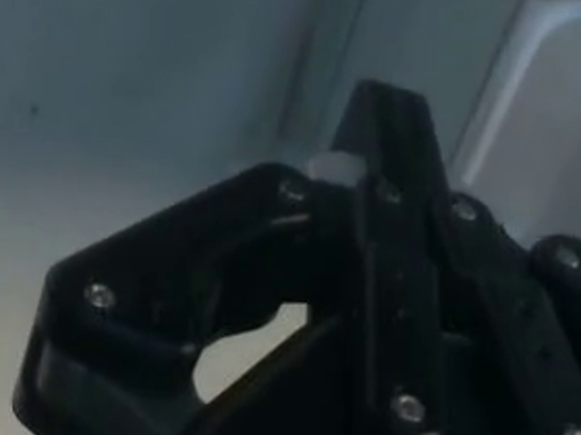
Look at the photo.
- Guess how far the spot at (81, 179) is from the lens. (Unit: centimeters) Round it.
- Relative to the camera, the spot at (81, 179) sits at a depth of 55 cm.
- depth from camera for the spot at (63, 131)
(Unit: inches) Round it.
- The spot at (63, 131) appears at a camera distance of 21 in.
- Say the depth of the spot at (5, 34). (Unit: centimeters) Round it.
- The spot at (5, 34) sits 48 cm from the camera.
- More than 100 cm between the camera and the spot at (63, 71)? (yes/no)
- no
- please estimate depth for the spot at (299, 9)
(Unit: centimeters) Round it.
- The spot at (299, 9) sits 59 cm from the camera.
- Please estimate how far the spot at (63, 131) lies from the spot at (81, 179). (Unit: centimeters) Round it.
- Going straight from the spot at (63, 131) to the spot at (81, 179) covers 3 cm.
